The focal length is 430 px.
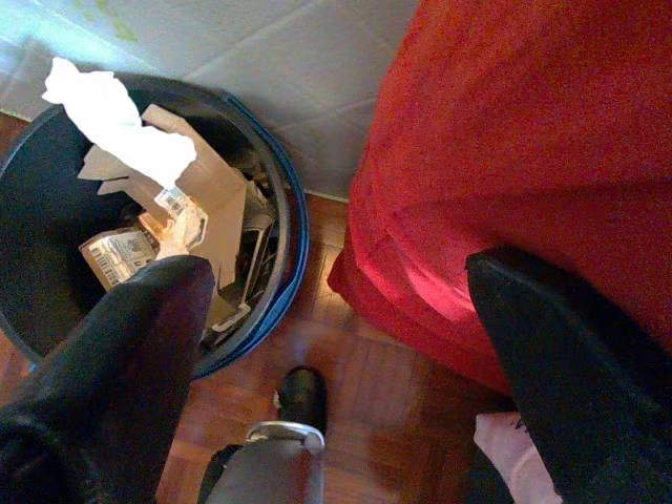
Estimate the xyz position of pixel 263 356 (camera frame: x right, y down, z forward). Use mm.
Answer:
(-108, 162, 632)

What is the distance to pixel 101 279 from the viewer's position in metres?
0.497

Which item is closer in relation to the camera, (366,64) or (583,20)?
(583,20)

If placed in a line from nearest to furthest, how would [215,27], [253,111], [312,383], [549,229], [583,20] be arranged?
[583,20] < [549,229] < [215,27] < [253,111] < [312,383]

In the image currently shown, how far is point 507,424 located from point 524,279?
0.374 m

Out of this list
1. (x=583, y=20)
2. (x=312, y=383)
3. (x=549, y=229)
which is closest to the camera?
(x=583, y=20)

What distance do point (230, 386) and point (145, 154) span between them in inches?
14.20

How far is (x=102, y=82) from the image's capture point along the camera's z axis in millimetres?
392

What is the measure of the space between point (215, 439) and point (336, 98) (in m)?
0.521

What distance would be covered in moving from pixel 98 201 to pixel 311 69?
1.120 feet

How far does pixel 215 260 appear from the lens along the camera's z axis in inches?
18.15

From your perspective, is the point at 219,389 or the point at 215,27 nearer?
the point at 215,27

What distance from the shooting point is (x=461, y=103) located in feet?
0.282

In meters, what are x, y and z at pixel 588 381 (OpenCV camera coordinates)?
(0.037, 0.020, 0.063)

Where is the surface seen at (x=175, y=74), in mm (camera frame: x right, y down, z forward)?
(-142, -154, 377)

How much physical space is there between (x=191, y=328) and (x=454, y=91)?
72 mm

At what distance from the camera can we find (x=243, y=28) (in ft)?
0.937

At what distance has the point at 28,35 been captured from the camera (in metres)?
0.372

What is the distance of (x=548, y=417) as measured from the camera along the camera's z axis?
0.074m

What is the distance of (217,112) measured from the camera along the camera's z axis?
0.405 metres

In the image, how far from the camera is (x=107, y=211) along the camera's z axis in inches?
20.94

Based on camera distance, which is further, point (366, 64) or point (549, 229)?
point (366, 64)

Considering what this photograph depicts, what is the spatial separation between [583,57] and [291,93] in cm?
32.8
